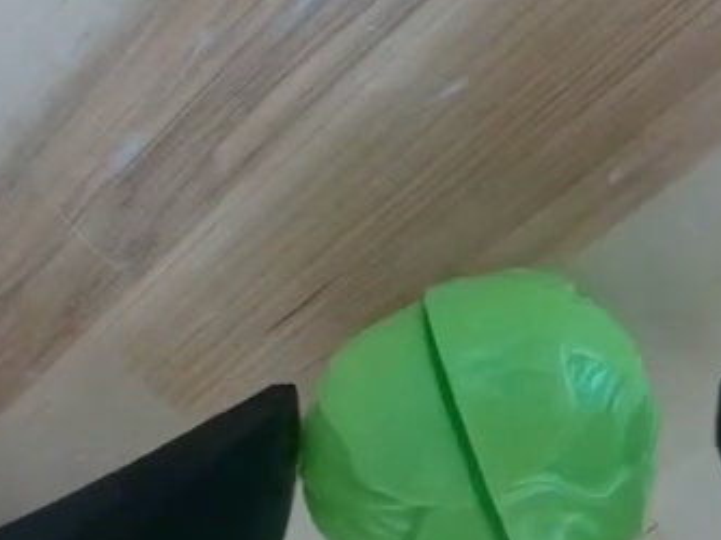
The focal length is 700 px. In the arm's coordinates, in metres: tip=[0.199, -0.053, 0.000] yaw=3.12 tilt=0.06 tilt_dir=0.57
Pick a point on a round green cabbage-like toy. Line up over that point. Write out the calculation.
Round green cabbage-like toy: at (484, 422)
Going straight down, the gripper lands at: (505, 411)
Gap right in the picture ≈ -0.003 m
Gap up in the picture ≈ 0.010 m
Picture right, in the arm's axes = (cos(yaw), sin(yaw)) = (cos(3.12), sin(3.12)) = (-1.000, 0.022)
Picture up, in the arm's axes = (-sin(yaw), cos(yaw)) = (-0.022, -1.000)
Move = gap right * picture right + gap up * picture up = -0.003 * (-1.000, 0.022) + 0.010 * (-0.022, -1.000) = (0.003, -0.010) m
Target = tip + move = (0.199, -0.053) + (0.003, -0.010) = (0.202, -0.063) m
Length of the move = sqrt(0.003^2 + (-0.010)^2) = 0.010 m
Already lined up (within 0.02 m)? 0.010 < 0.02, so yes
